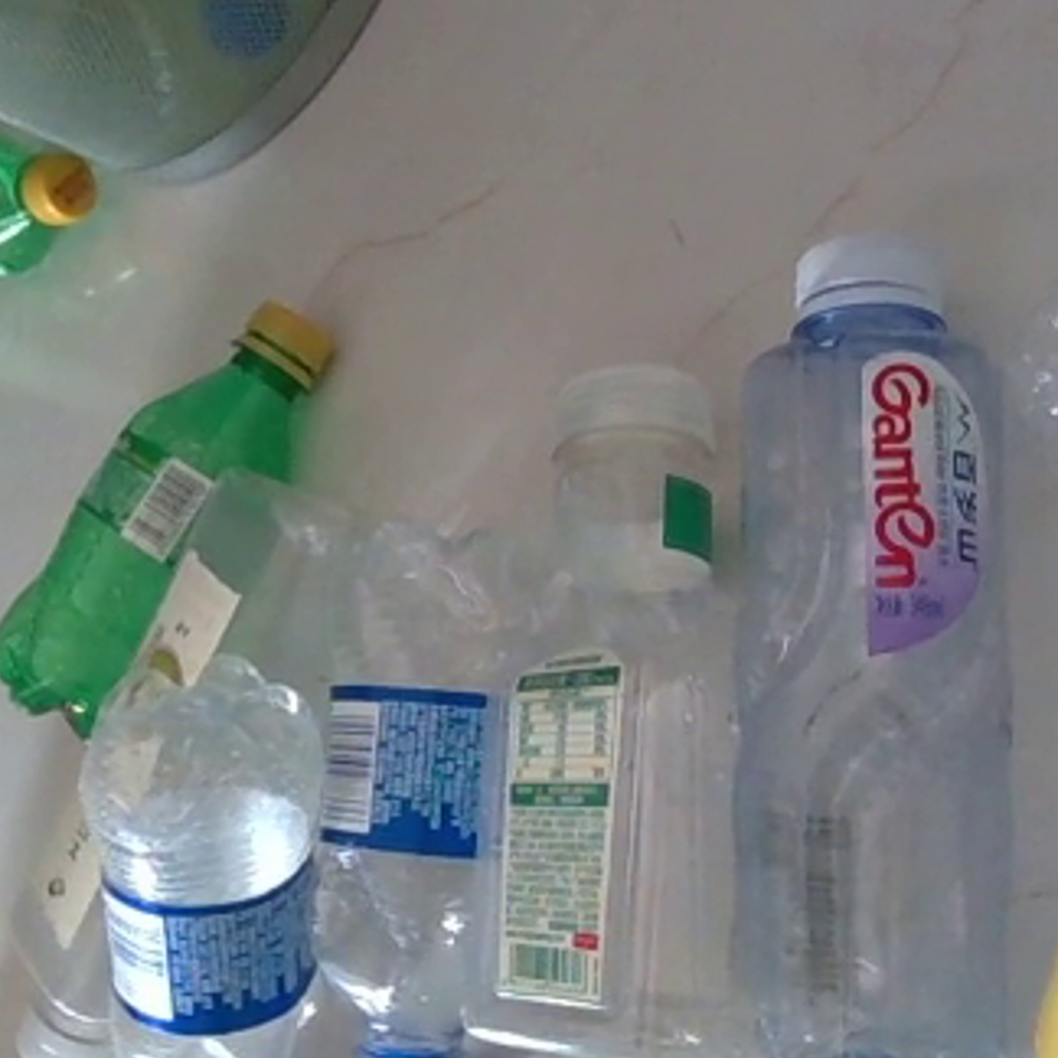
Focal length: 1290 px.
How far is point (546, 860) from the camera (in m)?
0.279
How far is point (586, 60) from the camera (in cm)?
41.1
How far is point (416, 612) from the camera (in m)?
0.335
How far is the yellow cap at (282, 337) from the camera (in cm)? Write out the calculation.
Physical size ≈ 2.9 cm
Opposite edges: (253, 318), (325, 364)
Size in pixels = √((325 − 253)² + (364 − 318)²) = 85 px
Depth = focal length × physical size / size in pixels = 1290 × 2.9 / 85 = 44.0 cm
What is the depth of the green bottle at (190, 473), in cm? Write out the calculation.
Physical size ≈ 16.1 cm
Opposite edges: (16, 697), (310, 321)
Size in pixels = √((310 − 16)² + (697 − 321)²) = 477 px
Depth = focal length × physical size / size in pixels = 1290 × 16.1 / 477 = 43.5 cm
